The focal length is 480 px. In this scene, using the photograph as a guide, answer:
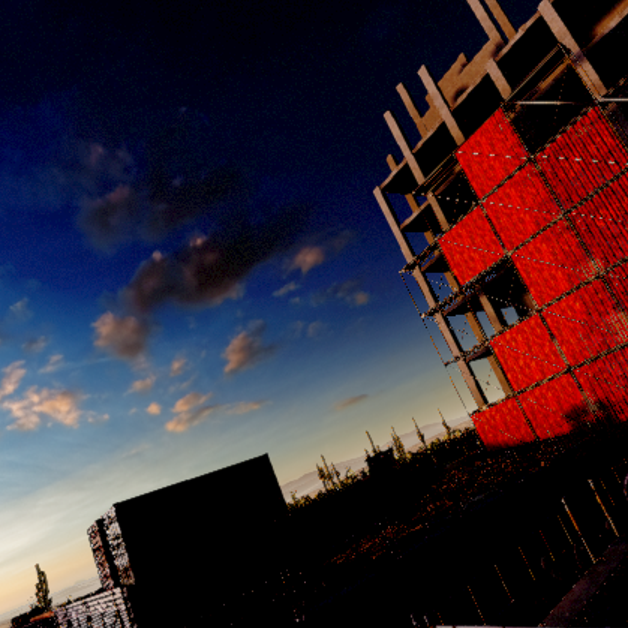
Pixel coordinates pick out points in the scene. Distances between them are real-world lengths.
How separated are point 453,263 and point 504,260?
3.80 metres

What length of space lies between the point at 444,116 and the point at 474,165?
19.5 ft

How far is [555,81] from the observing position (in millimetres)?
29862

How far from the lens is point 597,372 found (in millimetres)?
26448

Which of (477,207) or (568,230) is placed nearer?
(568,230)

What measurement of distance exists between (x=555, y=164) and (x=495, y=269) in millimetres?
6983

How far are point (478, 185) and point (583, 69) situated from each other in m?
7.86

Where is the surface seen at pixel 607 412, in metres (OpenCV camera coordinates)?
(16.68, 5.68, 26.08)

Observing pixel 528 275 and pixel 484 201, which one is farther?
pixel 484 201

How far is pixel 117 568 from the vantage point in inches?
659

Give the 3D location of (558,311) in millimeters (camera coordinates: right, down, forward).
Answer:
(14477, -68, 28020)

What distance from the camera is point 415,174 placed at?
3785 centimetres

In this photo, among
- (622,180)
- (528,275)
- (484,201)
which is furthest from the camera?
(484,201)

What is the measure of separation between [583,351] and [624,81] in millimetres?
14051

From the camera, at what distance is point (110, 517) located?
644 inches

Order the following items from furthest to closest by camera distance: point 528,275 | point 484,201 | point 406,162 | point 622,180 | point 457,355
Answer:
point 406,162 → point 457,355 → point 484,201 → point 528,275 → point 622,180

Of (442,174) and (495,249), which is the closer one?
(495,249)

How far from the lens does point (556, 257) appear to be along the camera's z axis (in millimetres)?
27964

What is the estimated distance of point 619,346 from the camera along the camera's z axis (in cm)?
2549

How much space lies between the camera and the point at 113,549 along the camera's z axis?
55.5ft

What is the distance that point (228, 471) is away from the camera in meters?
18.2

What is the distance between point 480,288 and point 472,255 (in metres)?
3.04

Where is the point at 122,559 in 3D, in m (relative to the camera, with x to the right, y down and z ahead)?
(-6.58, 8.47, 15.86)
